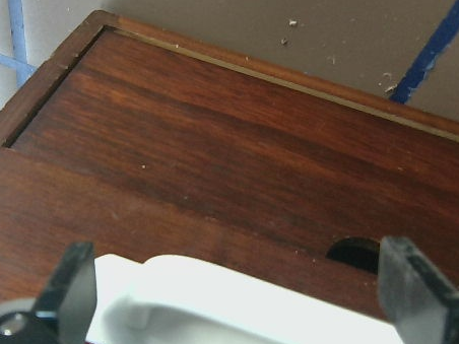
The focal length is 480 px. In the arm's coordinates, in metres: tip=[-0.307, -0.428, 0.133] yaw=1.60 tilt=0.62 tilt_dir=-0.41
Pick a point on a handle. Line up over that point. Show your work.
Handle: pixel (246, 301)
Going straight down, the gripper lands at: (301, 30)
Error right in the picture ≈ 0.006 m (as if seen from straight overhead; perspective puts the point's pixel left of the landing spot)
Error up in the picture ≈ -0.021 m
Picture right, in the arm's axes = (cos(yaw), sin(yaw)) = (cos(1.60), sin(1.60)) = (-0.029, 1.000)
Picture up, in the arm's axes = (-sin(yaw), cos(yaw)) = (-1.000, -0.029)
Move = error right × picture right + error up × picture up = 0.006 × (-0.029, 1.000) + (-0.021) × (-1.000, -0.029) = (0.021, 0.007) m
Goal = tip + move = (-0.307, -0.428) + (0.021, 0.007) = (-0.286, -0.421) m
Distance to move = √(0.021² + 0.007²) = 0.022 m
Lined up before moving (within 0.02 m)? 0.022 ≥ 0.02, so no
